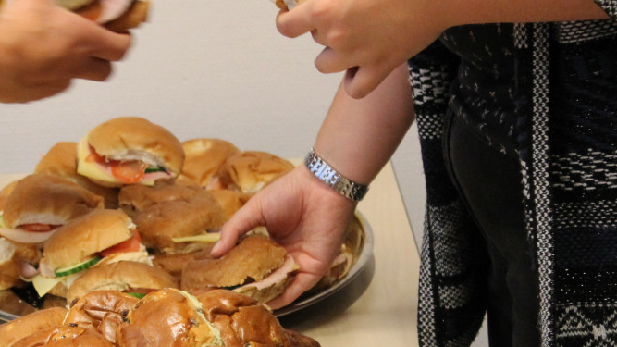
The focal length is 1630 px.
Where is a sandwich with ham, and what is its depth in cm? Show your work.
Position in the image: (129, 153)
Edge pixels: (78, 153), (184, 154)
Size in pixels = √((184 - 78)² + (154 - 153)²) = 106 px
Real size ≈ 11.8 cm
Distance from the camera = focal length · real size / size in pixels = 1630 · 11.8 / 106 = 181.5 cm
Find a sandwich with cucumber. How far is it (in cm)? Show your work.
Position in the image: (87, 248)
Edge pixels: (31, 279), (134, 224)
Size in pixels = √((134 - 31)² + (279 - 224)²) = 117 px
Real size ≈ 11.4 cm
Distance from the camera = focal length · real size / size in pixels = 1630 · 11.4 / 117 = 158.8 cm
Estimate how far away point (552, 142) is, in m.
1.18
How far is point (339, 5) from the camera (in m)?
1.20
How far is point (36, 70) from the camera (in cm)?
136.9
